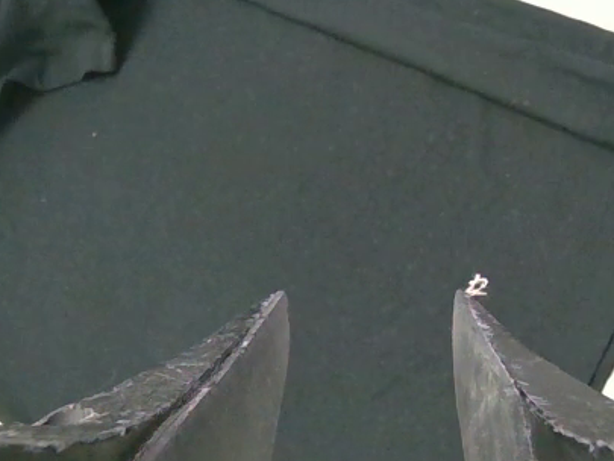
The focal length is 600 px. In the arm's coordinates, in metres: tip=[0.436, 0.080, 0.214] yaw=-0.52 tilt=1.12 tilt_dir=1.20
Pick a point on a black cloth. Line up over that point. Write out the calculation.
Black cloth: at (184, 105)
Spot straight below the gripper: (488, 343)
Gap right in the image ≈ -0.214 m
Gap up in the image ≈ 0.171 m
Image right, in the arm's axes = (cos(yaw), sin(yaw)) = (cos(-0.52), sin(-0.52)) = (0.868, -0.497)
Image up, in the arm's axes = (-sin(yaw), cos(yaw)) = (0.497, 0.868)
Move = gap right × image right + gap up × image up = -0.214 × (0.868, -0.497) + 0.171 × (0.497, 0.868) = (-0.101, 0.255) m
New position = tip + move = (0.436, 0.080) + (-0.101, 0.255) = (0.335, 0.335) m
Length of the move = √((-0.101)² + 0.255²) = 0.274 m
Lined up to begin with (within 0.02 m)? 0.274 ≥ 0.02, so no
